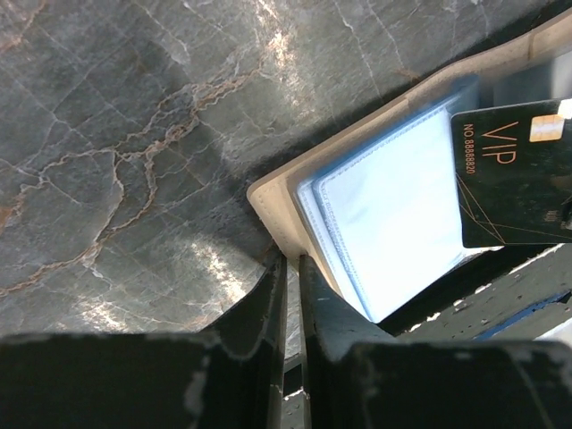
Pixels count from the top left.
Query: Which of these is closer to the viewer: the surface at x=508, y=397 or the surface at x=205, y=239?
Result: The surface at x=508, y=397
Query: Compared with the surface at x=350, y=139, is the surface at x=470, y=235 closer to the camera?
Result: No
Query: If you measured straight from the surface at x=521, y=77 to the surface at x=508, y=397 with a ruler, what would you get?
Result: About 13 centimeters
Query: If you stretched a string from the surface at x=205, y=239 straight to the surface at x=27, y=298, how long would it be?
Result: About 6 centimeters
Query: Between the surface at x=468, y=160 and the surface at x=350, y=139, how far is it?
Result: About 5 centimeters
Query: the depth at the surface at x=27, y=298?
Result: About 12 centimeters
